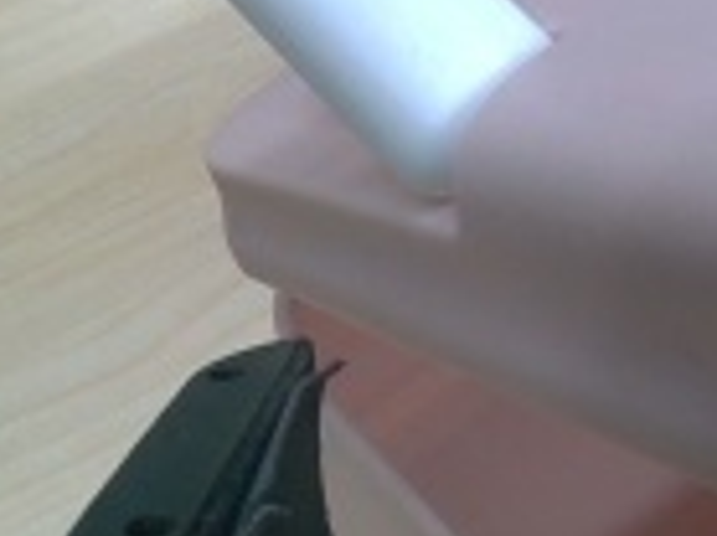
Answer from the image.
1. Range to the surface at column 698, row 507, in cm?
29.2 cm or so.
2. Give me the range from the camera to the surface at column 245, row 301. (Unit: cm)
31.9 cm or so.
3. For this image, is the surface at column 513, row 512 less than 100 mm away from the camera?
no
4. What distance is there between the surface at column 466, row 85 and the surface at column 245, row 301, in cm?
Looks like 22.9 cm.
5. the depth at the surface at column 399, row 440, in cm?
Around 29.8 cm.
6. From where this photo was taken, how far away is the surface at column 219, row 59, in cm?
Its depth is about 35.5 cm.
